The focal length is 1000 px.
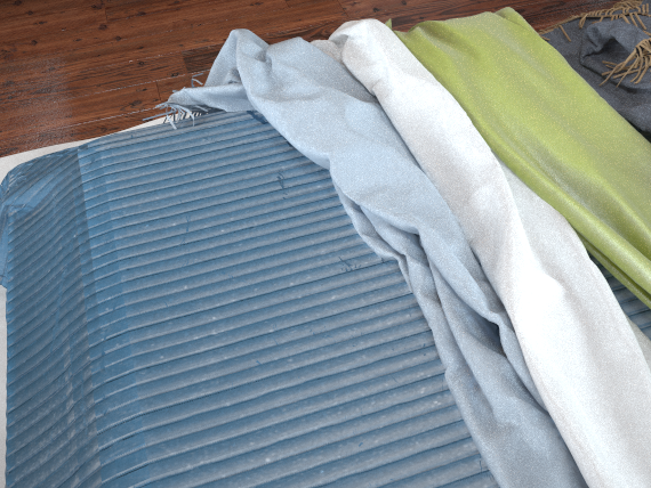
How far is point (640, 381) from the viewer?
1.31 metres

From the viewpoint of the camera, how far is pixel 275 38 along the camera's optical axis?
2799mm

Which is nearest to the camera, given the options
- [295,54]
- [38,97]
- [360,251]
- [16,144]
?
[360,251]

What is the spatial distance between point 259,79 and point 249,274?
45cm

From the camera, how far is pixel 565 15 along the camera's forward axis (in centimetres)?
277

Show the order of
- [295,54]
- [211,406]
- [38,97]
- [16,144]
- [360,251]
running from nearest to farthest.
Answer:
[211,406], [360,251], [295,54], [16,144], [38,97]

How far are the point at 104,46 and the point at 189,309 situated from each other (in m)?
1.49

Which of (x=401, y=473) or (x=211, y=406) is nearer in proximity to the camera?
(x=401, y=473)

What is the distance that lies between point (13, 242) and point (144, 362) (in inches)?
19.9

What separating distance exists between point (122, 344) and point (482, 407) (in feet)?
1.72

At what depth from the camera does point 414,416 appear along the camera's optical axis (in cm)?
138

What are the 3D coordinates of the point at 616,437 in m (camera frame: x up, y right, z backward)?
(-0.23, 0.35, -1.28)

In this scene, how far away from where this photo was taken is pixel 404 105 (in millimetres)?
1802

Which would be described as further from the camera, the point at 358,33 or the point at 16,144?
the point at 16,144

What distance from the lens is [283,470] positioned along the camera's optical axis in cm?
134

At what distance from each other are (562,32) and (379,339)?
967 mm

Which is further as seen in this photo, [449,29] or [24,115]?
[24,115]

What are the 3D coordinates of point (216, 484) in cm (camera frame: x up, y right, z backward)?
(-28, -13, -134)

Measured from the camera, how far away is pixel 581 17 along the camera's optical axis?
83.6 inches

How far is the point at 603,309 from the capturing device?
140cm

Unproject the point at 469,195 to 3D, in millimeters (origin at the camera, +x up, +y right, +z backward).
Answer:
(76, 234, -1641)

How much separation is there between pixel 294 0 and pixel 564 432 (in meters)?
2.01

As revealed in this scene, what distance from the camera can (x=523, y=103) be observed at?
1.76 m
